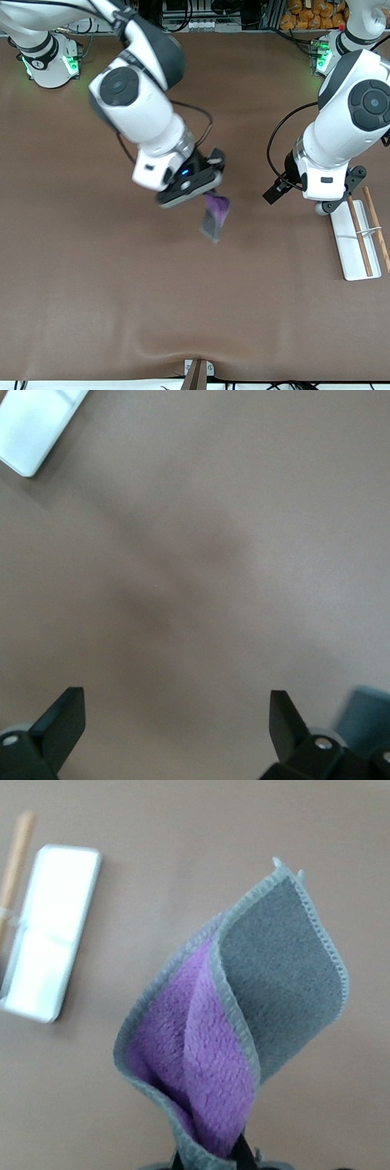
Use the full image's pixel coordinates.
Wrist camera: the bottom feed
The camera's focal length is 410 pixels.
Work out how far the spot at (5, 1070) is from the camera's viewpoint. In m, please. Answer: 0.596 metres
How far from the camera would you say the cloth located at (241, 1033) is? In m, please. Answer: 0.133 metres
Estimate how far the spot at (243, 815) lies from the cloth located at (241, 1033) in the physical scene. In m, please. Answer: 0.427 metres
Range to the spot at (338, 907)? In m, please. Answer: 0.430 metres
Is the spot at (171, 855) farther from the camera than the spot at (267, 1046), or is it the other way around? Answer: the spot at (171, 855)
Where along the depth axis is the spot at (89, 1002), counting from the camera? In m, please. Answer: 0.552 metres
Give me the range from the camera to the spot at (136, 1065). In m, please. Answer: 0.153 metres
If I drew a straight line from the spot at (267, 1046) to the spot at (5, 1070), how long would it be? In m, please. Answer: 0.539 metres
